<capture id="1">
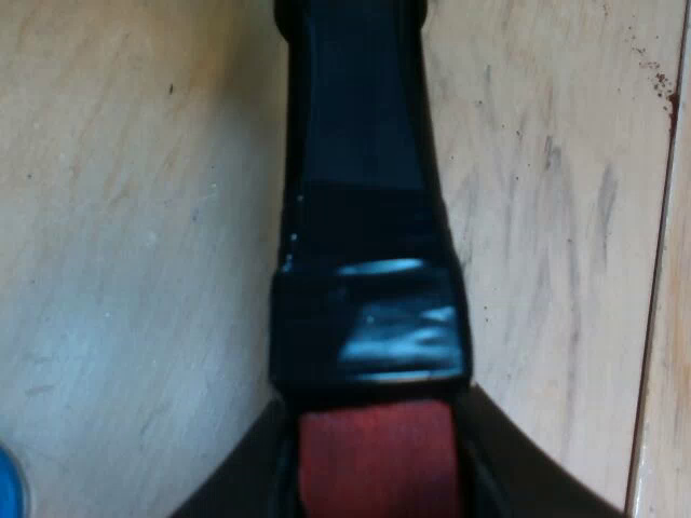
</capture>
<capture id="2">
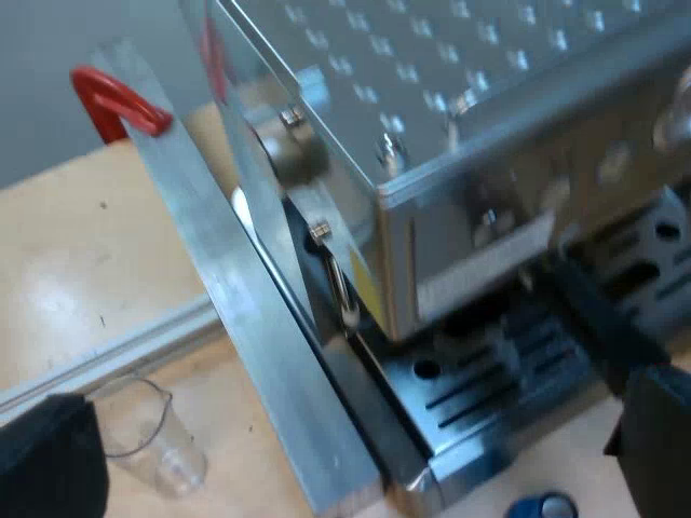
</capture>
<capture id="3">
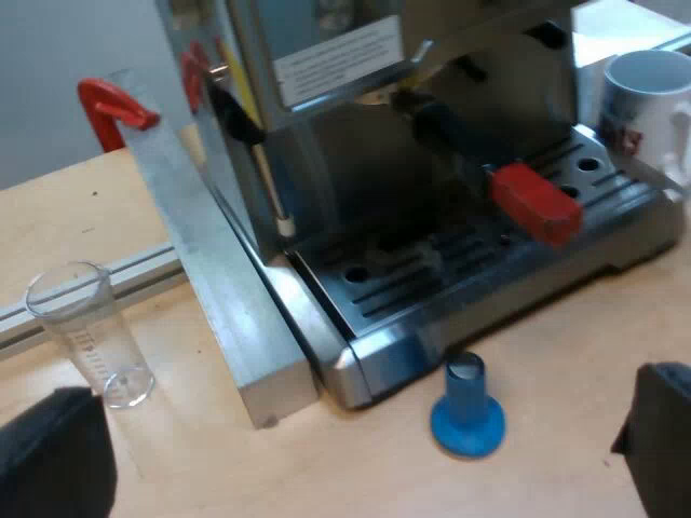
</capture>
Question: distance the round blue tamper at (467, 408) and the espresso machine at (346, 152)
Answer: Best guess: 0.217 m.

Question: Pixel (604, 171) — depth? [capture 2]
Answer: That's 0.273 m.

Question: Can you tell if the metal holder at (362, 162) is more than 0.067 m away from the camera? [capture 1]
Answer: yes

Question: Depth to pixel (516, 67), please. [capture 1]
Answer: Roughly 0.245 m from the viewpoint.

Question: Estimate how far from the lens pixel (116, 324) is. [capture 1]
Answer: It's 0.200 m away.

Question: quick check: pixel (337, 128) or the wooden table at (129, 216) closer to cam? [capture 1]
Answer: Pixel (337, 128), it seems.

